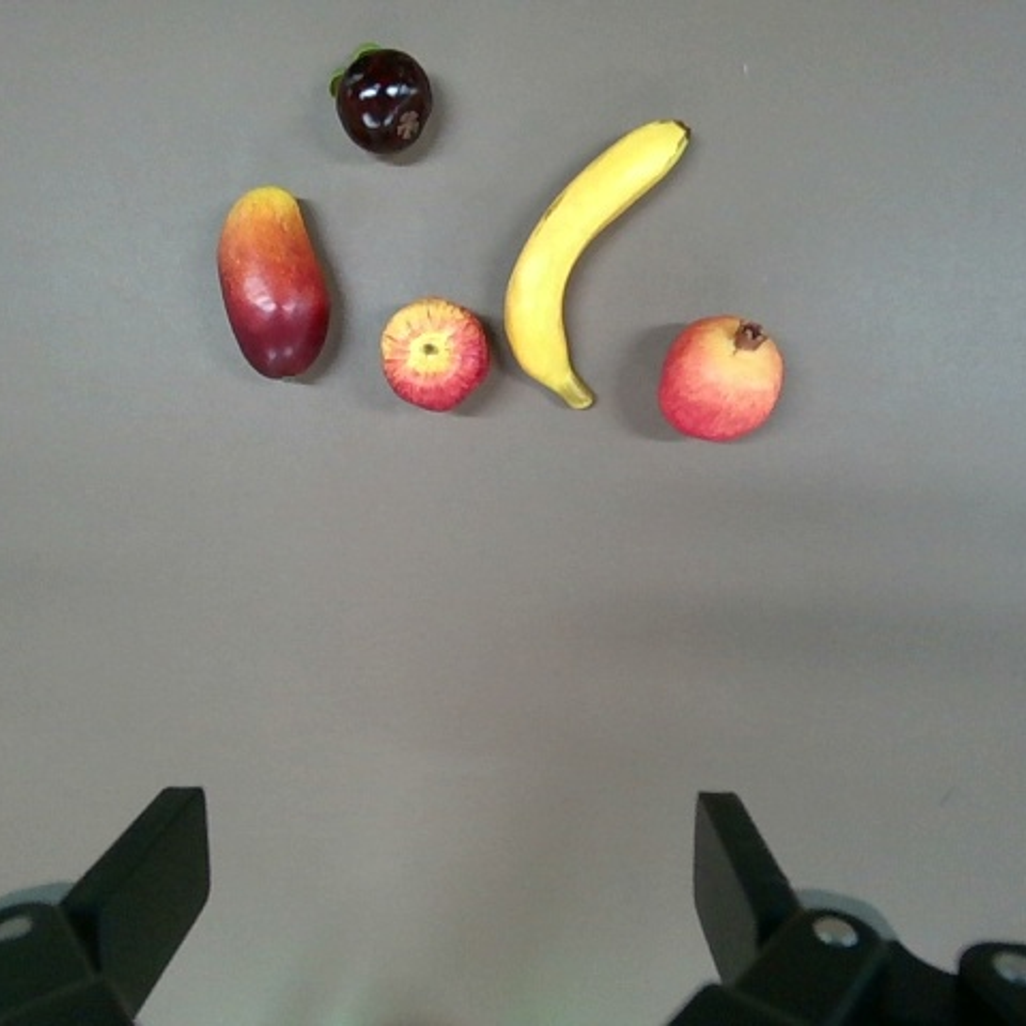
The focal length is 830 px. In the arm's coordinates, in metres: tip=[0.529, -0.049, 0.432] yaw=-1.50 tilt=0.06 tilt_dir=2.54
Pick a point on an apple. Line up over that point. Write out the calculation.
Apple: at (721, 368)
Where the gripper would land: (513, 524)
Error right in the picture ≈ 0.131 m
Error up in the picture ≈ 0.104 m
Picture right, in the arm's axes = (cos(yaw), sin(yaw)) = (cos(-1.50), sin(-1.50)) = (0.071, -0.997)
Picture up, in the arm's axes = (-sin(yaw), cos(yaw)) = (0.997, 0.071)
Move = error right × picture right + error up × picture up = 0.131 × (0.071, -0.997) + 0.104 × (0.997, 0.071) = (0.113, -0.123) m
Goal = tip + move = (0.529, -0.049) + (0.113, -0.123) = (0.642, -0.172) m
Length of the move = √(0.113² + (-0.123)²) = 0.167 m
Lined up before the move (within 0.02 m)? 0.167 ≥ 0.02, so no
